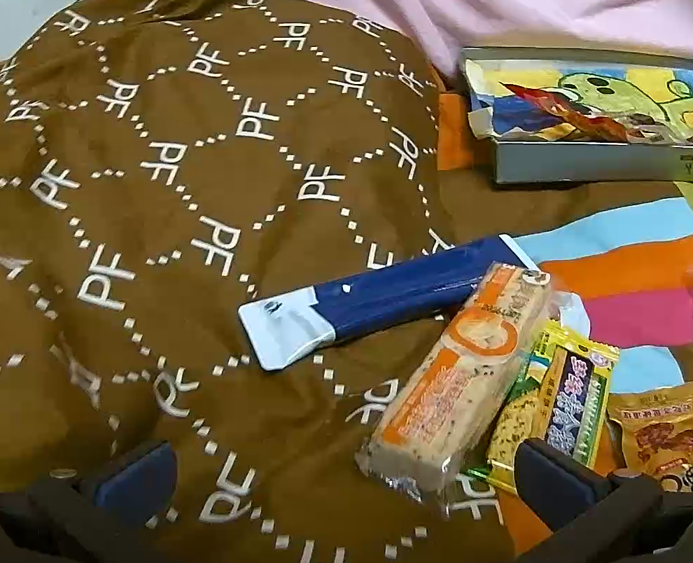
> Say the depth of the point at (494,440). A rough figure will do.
8 in
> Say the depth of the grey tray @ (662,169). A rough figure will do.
14 in
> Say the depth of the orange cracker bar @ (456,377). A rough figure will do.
8 in
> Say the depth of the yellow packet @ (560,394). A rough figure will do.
9 in
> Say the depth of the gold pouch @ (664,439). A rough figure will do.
9 in
